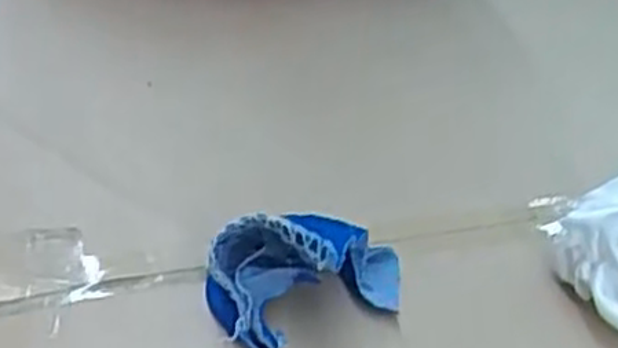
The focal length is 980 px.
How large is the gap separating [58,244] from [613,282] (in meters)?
0.18

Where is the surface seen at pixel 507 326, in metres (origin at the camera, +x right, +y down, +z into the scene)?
(0.065, 0.050, 0.328)

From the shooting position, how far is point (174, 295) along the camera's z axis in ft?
1.04

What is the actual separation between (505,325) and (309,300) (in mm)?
67

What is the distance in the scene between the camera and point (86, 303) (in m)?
0.31

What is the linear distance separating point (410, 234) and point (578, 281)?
0.06 metres

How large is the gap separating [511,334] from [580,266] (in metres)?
0.03

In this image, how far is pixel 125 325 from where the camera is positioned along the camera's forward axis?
0.31m

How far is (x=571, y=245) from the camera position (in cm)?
32.2

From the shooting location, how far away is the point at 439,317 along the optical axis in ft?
1.06

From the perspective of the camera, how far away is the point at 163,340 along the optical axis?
302 millimetres

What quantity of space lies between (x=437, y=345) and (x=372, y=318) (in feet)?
0.07

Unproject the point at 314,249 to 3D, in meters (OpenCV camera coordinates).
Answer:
(0.001, 0.022, 0.282)

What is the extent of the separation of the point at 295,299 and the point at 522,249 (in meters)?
0.09

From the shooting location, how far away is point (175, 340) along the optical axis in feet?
0.99

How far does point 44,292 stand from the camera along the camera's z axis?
0.31 m

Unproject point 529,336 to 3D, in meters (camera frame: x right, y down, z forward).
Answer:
(0.072, 0.053, 0.327)

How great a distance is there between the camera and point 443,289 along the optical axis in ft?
1.10
